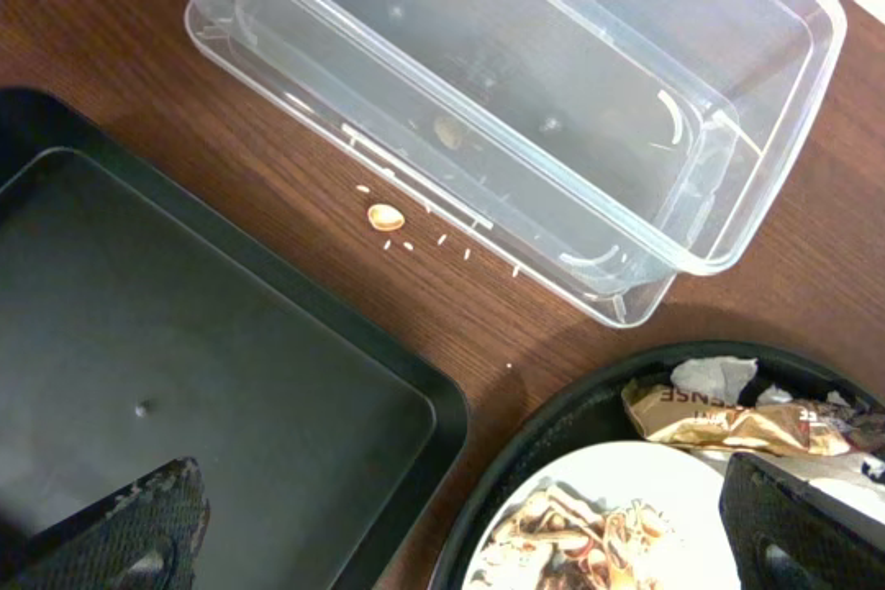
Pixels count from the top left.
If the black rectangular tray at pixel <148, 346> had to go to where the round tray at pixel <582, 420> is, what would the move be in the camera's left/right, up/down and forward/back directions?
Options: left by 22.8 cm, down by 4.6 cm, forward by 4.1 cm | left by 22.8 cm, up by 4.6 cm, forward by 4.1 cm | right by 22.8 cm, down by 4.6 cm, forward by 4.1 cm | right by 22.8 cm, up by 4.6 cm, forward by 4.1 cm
right by 22.8 cm, down by 4.6 cm, forward by 4.1 cm
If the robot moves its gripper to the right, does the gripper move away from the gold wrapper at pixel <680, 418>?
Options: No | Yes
No
